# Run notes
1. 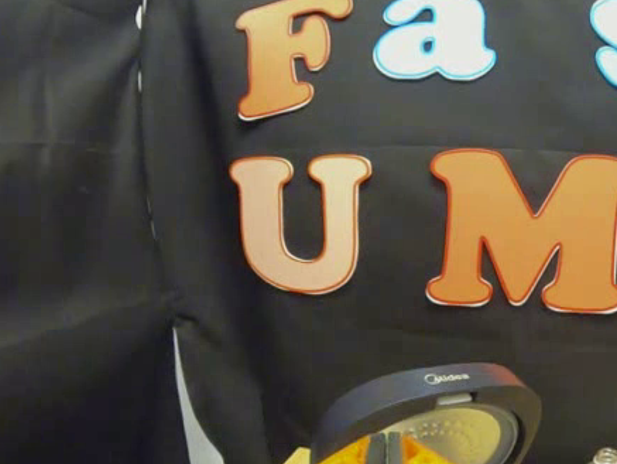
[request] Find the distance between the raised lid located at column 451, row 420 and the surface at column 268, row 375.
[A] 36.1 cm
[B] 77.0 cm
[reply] [B]
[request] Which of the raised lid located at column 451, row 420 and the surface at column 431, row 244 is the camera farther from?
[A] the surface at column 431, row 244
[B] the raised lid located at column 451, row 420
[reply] [A]
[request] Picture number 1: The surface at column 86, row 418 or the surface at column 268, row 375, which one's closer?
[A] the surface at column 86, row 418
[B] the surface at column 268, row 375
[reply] [A]
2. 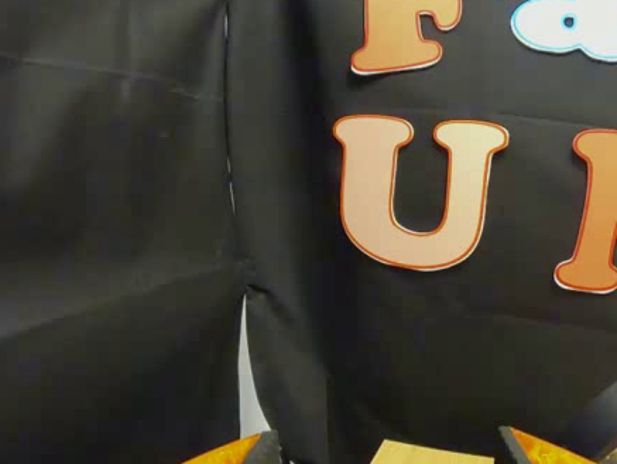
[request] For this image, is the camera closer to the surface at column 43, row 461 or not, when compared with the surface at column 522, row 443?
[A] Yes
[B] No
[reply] [B]
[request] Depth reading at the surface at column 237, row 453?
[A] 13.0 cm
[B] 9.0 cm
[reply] [A]
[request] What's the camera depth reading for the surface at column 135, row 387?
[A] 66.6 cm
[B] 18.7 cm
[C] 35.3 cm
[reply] [A]
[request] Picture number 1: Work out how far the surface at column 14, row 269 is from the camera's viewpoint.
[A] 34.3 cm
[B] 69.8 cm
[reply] [B]
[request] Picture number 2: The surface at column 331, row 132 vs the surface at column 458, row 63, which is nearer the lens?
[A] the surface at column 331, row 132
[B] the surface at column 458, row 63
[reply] [B]
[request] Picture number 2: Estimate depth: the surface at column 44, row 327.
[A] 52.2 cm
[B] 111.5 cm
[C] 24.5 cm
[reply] [A]
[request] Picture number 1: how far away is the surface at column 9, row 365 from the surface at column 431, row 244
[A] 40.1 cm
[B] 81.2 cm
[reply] [B]
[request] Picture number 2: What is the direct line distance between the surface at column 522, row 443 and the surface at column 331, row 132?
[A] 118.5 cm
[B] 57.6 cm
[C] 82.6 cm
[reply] [C]
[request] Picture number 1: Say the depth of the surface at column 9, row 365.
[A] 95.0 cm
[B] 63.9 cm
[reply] [B]
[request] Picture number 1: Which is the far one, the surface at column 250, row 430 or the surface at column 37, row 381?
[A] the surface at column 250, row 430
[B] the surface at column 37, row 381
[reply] [A]
